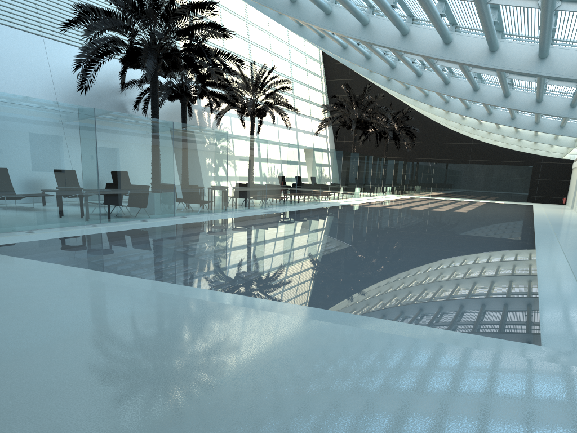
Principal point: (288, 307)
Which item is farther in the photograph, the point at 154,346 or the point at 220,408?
the point at 154,346

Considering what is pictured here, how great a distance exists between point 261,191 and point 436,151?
25.9 metres

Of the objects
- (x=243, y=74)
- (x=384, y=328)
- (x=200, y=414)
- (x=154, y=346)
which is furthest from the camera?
(x=243, y=74)

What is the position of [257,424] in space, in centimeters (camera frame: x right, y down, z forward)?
(-18, 69, 290)

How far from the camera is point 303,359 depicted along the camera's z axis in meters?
3.94

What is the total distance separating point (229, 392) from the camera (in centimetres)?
331

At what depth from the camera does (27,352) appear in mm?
3825

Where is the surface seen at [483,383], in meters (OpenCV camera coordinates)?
(1.44, 0.56, 3.64)

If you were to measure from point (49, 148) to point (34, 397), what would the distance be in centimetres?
903

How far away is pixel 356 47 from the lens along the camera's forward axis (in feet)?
51.1

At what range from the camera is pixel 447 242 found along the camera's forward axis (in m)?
12.1

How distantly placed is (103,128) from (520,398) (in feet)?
37.0

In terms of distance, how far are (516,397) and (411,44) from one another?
31.9 ft

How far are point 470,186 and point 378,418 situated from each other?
38.8m

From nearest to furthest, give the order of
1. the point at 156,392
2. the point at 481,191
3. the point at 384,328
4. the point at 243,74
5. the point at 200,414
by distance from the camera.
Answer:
1. the point at 200,414
2. the point at 156,392
3. the point at 384,328
4. the point at 243,74
5. the point at 481,191

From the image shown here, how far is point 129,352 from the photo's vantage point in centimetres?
391

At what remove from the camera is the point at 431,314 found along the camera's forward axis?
5577mm

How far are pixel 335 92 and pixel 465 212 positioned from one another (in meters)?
23.9

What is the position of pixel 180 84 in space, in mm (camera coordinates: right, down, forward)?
(-4534, -9392, 20640)

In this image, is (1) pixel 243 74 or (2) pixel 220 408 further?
(1) pixel 243 74

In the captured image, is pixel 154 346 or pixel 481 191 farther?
pixel 481 191

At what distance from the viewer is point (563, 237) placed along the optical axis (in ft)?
46.3

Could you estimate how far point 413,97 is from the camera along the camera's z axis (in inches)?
874
